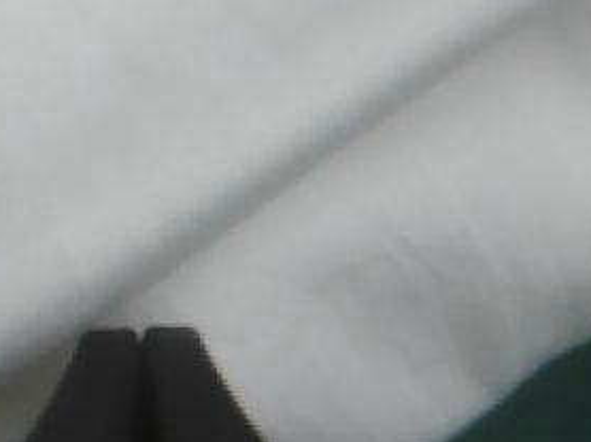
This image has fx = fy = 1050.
Along the camera's viewing axis, how much farther is point (x=421, y=292) than point (x=247, y=440)? Reply in plain English. -> 72 millimeters.
Along the camera's viewing axis, how much farther is point (x=545, y=166) than point (x=100, y=290)? Reply in plain English. -> 27 millimeters.
Point (x=589, y=47) or point (x=181, y=171), which one's closer? Reply in plain English. -> Closer: point (x=181, y=171)
Estimate the real-world distance between point (x=358, y=7) and point (x=181, y=171). Reply in plain English. -> About 39 millimeters apart.
What distance is point (x=358, y=7) from the camera at? Reply in plain English. -> Approximately 164 millimeters.
